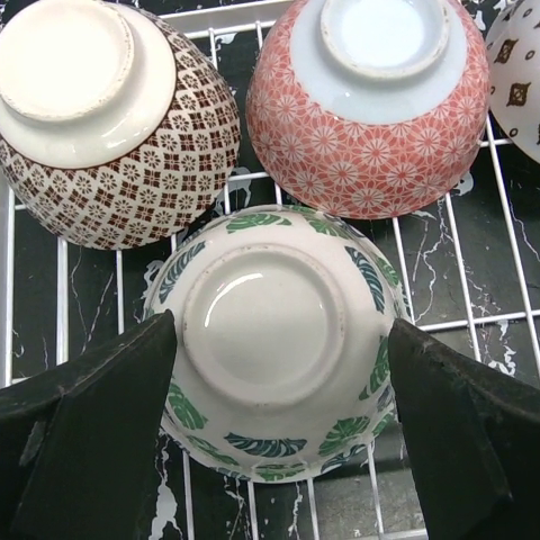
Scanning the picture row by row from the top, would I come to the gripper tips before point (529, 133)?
No

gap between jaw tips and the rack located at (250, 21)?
Around 17.3 cm

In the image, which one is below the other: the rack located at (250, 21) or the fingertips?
The fingertips

